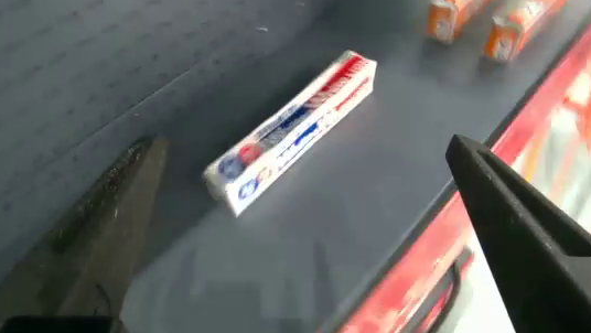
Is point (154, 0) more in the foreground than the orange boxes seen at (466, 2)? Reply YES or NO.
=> YES
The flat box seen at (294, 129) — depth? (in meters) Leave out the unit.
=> 0.319
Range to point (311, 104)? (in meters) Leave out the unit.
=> 0.336
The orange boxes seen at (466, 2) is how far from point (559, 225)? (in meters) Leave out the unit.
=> 0.447
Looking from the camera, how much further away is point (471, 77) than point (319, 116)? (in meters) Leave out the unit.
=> 0.076
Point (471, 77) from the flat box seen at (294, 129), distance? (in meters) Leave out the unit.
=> 0.231
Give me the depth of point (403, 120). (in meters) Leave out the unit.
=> 0.374
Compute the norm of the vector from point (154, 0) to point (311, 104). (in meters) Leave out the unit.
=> 0.164
